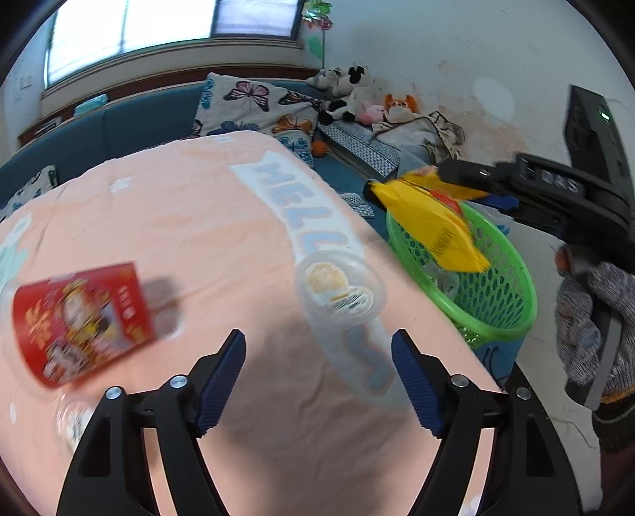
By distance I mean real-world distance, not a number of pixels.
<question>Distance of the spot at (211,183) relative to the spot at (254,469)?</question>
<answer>about 12.6 inches</answer>
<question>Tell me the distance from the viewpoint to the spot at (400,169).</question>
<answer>about 30.7 inches</answer>
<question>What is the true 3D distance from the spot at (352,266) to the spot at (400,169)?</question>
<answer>about 27.5 inches</answer>
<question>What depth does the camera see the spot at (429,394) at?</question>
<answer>about 2.7 inches</answer>
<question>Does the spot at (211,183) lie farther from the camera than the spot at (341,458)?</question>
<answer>yes</answer>
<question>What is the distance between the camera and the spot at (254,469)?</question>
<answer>about 4.3 inches</answer>
